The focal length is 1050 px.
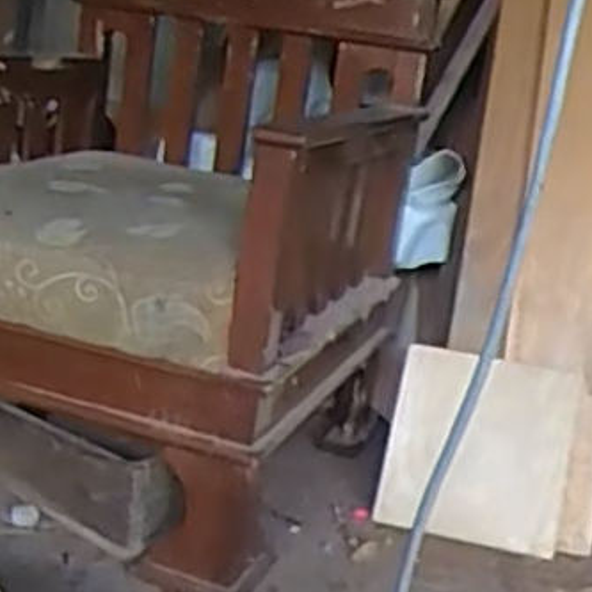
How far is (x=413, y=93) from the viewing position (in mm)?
1798

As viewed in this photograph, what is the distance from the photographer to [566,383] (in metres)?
1.562

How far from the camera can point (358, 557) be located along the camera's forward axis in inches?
57.13

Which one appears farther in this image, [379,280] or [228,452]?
[379,280]

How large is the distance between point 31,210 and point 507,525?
81.4 cm

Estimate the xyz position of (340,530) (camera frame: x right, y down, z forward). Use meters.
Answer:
(0.064, 0.341, 1.539)

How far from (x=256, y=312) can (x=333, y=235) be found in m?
0.549

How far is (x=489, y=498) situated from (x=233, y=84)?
825 mm

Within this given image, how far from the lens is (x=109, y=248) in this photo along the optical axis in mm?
1243

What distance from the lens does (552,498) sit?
1.551 metres

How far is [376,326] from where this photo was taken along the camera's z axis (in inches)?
69.23

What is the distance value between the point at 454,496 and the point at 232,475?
1.455 ft

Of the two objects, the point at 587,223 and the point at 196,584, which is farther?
the point at 587,223

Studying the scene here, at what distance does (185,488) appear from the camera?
1317mm

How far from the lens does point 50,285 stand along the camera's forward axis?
1.239 metres

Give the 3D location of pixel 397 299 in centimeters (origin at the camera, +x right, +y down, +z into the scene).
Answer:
(17.5, 0.6, 182.6)

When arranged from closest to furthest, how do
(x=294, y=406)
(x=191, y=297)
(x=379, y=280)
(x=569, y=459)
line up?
(x=191, y=297), (x=294, y=406), (x=569, y=459), (x=379, y=280)

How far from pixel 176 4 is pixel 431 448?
85.0 cm

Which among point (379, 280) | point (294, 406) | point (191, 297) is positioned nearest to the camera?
point (191, 297)

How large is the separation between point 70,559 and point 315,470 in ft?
1.692

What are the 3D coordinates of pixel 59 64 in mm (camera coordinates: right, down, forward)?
(-392, -383, 1724)

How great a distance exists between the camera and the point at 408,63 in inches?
68.09

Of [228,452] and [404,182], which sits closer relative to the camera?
[228,452]
